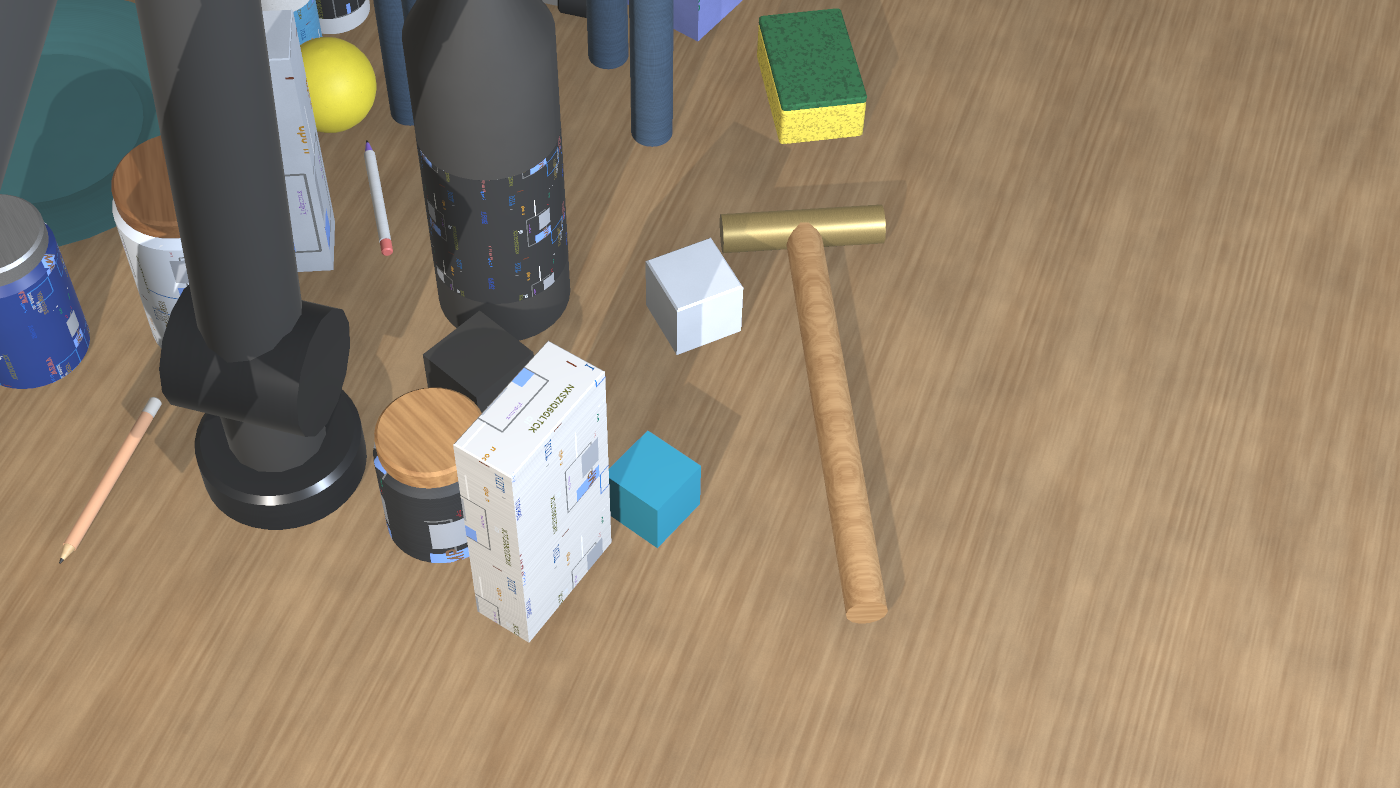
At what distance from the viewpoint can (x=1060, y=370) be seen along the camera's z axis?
1276 mm

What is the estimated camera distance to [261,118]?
98.9 cm

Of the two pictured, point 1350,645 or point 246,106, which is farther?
point 1350,645

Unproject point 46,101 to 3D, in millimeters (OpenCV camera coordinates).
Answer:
(-468, -210, 1402)

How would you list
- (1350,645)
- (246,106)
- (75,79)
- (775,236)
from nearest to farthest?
1. (246,106)
2. (1350,645)
3. (775,236)
4. (75,79)

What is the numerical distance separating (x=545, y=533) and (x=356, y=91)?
418 mm

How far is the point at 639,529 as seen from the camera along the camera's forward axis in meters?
1.189

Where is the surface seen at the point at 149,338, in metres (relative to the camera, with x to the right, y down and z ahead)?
(-0.360, -0.036, 1.280)

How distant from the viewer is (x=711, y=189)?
136.7cm

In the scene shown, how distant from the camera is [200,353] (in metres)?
1.098

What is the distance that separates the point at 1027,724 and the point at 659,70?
0.509m

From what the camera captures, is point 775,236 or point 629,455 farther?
point 775,236

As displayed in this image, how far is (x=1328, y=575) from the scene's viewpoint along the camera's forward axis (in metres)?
1.186

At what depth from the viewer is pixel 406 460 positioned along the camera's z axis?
1110mm

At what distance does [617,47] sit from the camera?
142.2 cm

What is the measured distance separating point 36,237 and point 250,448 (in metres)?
0.185

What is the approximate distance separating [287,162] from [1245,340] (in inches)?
24.93
